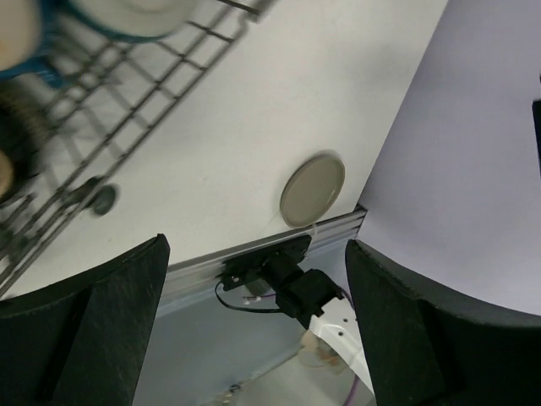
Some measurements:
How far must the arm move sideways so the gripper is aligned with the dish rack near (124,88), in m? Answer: left 0.129 meters
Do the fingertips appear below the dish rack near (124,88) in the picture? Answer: yes
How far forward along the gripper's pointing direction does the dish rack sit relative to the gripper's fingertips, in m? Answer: around 0.191 meters
